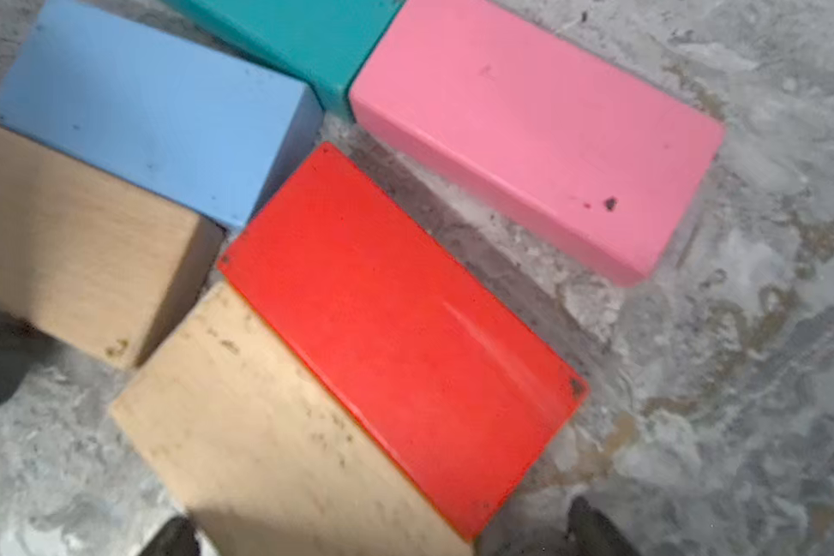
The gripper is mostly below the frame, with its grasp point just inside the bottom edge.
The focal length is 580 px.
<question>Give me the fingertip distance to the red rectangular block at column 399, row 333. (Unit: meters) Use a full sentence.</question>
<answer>The red rectangular block at column 399, row 333 is located 0.03 m from the end effector's fingertips.</answer>
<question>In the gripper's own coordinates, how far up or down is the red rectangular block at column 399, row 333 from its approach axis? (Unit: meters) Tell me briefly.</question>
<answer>The gripper should go 0.03 m up.</answer>
